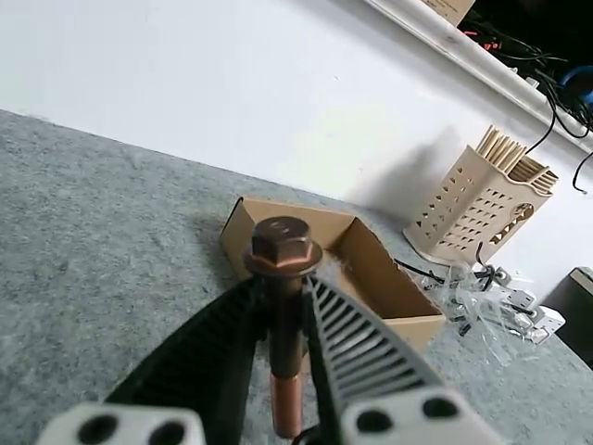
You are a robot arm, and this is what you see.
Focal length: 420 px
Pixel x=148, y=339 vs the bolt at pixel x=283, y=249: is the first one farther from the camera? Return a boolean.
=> True
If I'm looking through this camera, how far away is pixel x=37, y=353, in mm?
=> About 222 millimeters.
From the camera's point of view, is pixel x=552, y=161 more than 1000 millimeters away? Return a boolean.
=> False
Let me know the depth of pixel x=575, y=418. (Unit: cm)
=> About 45.0 centimeters.
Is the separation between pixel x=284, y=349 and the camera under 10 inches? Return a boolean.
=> True
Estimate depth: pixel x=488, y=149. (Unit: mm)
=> About 581 millimeters.
